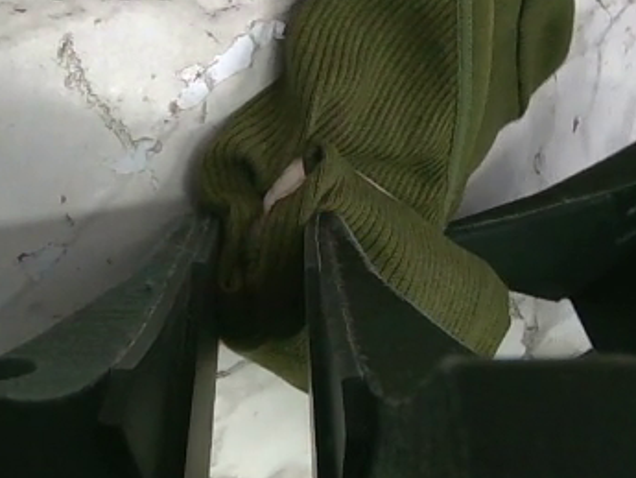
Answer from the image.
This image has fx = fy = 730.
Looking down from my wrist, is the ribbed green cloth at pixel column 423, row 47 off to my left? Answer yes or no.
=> No
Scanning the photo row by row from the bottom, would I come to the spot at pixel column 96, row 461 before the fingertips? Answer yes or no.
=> Yes
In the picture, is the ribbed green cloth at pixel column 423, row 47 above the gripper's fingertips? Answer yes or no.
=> Yes
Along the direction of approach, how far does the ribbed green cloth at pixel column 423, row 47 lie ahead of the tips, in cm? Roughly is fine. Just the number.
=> 3
